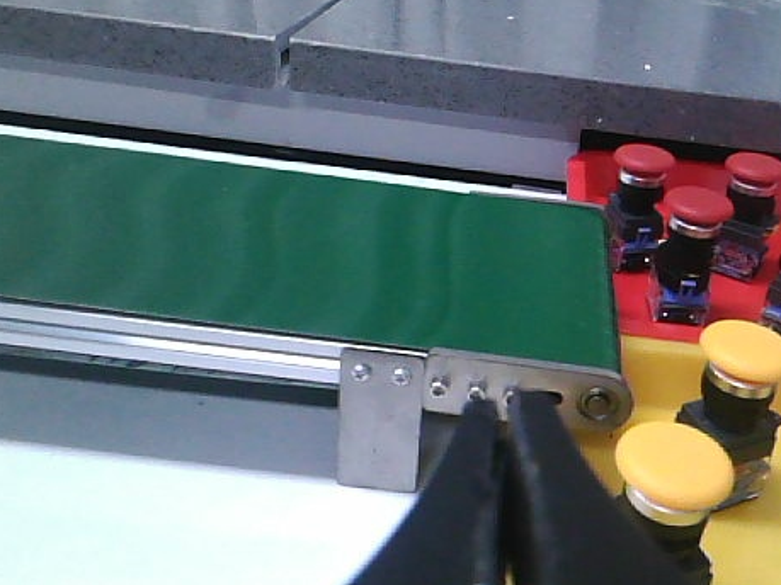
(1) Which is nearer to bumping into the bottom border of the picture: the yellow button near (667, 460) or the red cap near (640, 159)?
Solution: the yellow button
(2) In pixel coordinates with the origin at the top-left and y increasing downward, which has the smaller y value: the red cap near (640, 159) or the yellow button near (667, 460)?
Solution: the red cap
